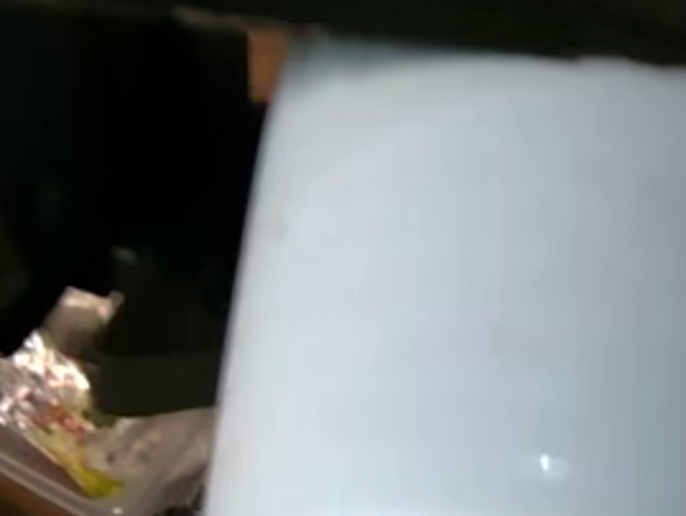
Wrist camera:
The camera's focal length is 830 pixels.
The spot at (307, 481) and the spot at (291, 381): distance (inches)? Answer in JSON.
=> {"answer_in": 0.4}
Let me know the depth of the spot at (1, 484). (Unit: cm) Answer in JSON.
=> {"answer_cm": 48.4}
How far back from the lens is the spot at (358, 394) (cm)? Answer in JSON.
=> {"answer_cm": 7.3}
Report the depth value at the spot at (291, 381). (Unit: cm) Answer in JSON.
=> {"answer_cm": 7.8}
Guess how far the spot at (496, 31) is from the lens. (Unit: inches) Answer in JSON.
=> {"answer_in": 3.3}
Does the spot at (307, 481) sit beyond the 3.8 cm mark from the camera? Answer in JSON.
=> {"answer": true}
